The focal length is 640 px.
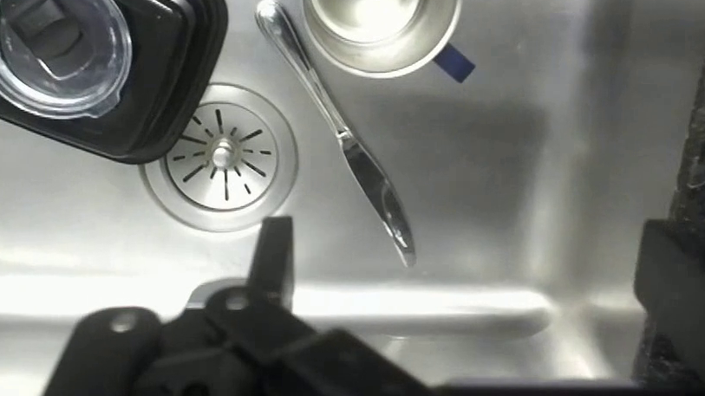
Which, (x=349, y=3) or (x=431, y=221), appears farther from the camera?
(x=431, y=221)

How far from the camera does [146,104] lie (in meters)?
0.398

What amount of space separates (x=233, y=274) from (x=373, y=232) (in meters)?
0.113

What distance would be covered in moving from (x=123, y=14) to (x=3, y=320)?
263 millimetres

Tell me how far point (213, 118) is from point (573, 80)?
260mm

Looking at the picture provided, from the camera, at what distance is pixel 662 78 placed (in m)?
0.364

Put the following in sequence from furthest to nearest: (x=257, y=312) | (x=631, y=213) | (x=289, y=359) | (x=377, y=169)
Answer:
(x=377, y=169) → (x=631, y=213) → (x=257, y=312) → (x=289, y=359)

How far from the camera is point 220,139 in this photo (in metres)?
0.458

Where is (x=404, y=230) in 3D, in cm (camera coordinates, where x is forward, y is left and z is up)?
(48.9, -4.0, -2.5)

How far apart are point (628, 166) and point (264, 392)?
0.368m

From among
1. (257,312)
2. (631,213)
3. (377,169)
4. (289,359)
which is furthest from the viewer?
(377,169)

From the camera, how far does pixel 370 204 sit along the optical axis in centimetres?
48.1

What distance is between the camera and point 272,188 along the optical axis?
0.471m

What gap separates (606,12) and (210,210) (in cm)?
31.5

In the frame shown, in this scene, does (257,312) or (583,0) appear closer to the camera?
(257,312)

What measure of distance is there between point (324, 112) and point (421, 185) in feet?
0.307

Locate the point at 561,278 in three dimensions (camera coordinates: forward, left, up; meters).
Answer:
(0.498, -0.162, -0.062)

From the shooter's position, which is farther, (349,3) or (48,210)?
(48,210)

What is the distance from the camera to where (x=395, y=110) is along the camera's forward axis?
17.98 inches

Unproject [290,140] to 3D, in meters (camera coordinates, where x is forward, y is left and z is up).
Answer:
(0.460, 0.045, 0.042)

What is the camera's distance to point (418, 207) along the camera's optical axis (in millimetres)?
485

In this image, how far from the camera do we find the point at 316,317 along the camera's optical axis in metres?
0.499

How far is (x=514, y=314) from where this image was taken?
1.672 feet
